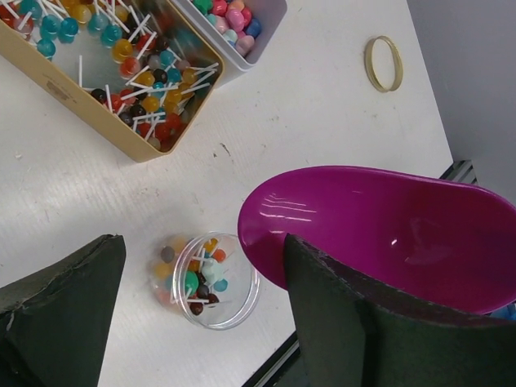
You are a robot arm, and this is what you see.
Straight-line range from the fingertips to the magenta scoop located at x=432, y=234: 10 centimetres.
